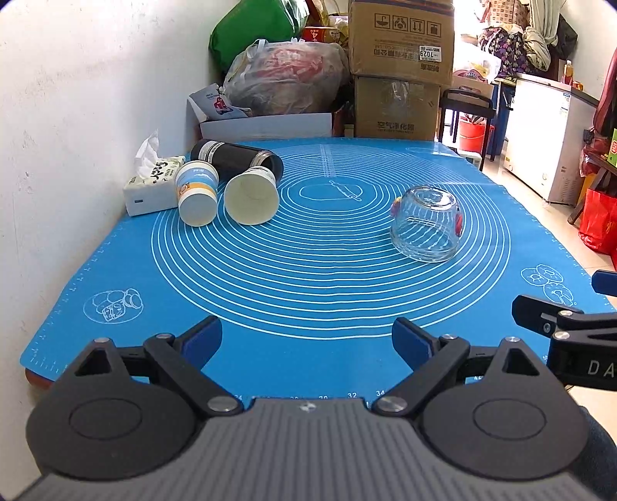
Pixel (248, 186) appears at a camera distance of 13.3 in.
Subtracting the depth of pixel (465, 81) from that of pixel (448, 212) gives -15.9 in.
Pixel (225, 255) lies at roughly 12.2 in from the camera.
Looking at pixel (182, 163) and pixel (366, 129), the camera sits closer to pixel (182, 163).
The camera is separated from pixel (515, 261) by 11.1 in.
